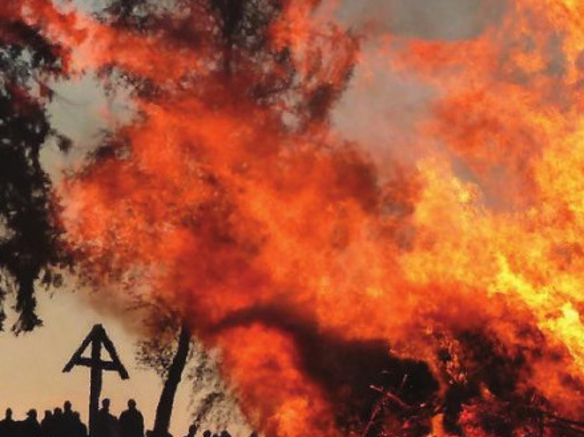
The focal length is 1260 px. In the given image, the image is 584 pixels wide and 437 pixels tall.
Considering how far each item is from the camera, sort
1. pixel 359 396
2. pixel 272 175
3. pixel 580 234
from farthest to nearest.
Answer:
pixel 272 175, pixel 359 396, pixel 580 234

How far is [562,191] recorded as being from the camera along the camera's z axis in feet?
52.3

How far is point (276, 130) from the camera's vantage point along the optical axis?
2696cm

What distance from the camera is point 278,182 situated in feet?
79.7

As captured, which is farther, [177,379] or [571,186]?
[177,379]

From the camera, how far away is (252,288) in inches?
896

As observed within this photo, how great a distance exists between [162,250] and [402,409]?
346 inches

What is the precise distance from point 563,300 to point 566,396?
1.14 meters

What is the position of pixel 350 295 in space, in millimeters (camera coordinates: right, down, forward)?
(810, 1094, 18176)

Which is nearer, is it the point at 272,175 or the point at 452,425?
the point at 452,425

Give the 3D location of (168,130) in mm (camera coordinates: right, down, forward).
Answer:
(-2613, -1859, 26561)

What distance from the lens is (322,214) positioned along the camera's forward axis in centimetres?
2205

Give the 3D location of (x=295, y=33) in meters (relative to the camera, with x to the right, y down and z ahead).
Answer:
(0.07, -4.13, 28.38)

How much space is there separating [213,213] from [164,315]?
3.75 m

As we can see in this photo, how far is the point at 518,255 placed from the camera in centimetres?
1598

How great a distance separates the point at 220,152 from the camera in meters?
26.3

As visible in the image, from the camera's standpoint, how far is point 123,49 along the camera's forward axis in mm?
27691

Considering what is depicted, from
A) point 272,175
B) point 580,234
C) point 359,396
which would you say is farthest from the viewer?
point 272,175

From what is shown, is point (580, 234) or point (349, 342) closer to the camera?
point (580, 234)

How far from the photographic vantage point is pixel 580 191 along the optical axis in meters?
15.8

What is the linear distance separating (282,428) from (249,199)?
255 inches

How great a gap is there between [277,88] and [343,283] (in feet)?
35.0

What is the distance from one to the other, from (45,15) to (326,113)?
693 cm
